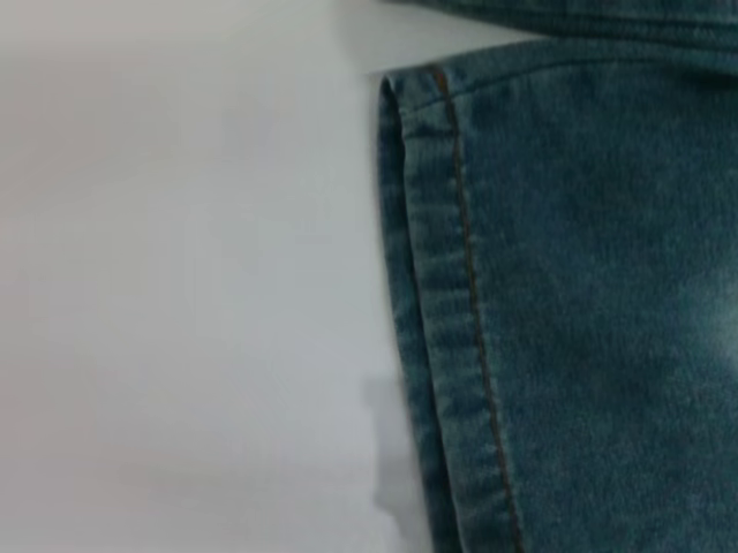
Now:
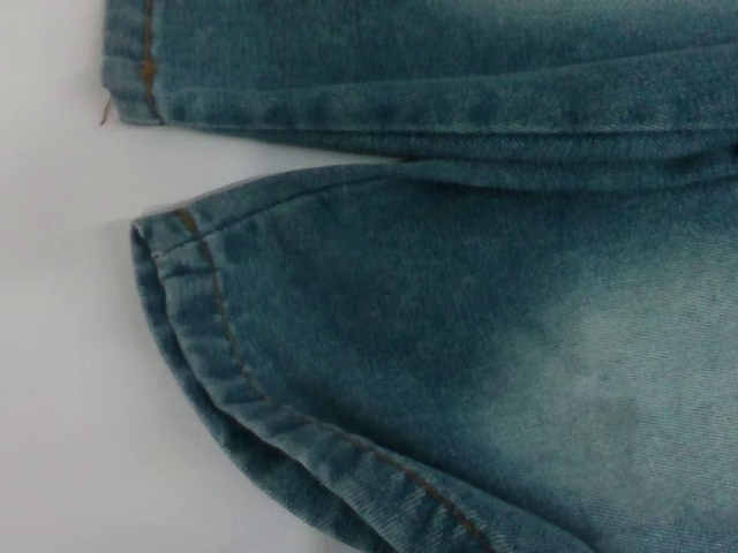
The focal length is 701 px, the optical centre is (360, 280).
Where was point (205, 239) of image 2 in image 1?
[454, 100]
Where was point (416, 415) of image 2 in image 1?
[646, 310]
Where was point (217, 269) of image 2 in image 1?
[460, 133]
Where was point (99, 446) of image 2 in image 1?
[309, 283]
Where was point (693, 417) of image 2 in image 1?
out of view
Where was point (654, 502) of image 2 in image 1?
out of view
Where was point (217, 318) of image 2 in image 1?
[452, 183]
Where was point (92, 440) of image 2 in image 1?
[303, 276]
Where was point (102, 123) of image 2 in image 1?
out of view
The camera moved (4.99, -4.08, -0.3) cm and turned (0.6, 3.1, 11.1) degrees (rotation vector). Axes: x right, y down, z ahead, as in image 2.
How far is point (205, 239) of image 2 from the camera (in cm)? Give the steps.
In image 1: (454, 100)
Lens distortion: small
Without the rotation = (454, 100) rotated by (-0.6, -3.1, -11.1) degrees = (380, 98)
Disparity in x = 380 - 205 = 175 px
Pixels from centre = 380 - 360 = 20 px
Depth = (focal length * move right - pixels from centre * move ahead) / disparity = (701 * 4.99 - 20 * (-0.3)) / 175 = (3497.99 - (-6)) / 175 = 3503.99 / 175 = 20.0 cm
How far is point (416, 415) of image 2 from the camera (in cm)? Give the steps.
In image 1: (646, 310)
Lens distortion: small
Without the rotation = (646, 310) rotated by (-0.6, -3.1, -11.1) degrees = (604, 266)
Disparity in x = 604 - 416 = 188 px
Pixels from centre = 604 - 360 = 244 px
Depth = (focal length * move right - pixels from centre * move ahead) / disparity = (701 * 4.99 - 244 * (-0.3)) / 188 = (3497.99 - (-73.2)) / 188 = 3571.19 / 188 = 19.0 cm
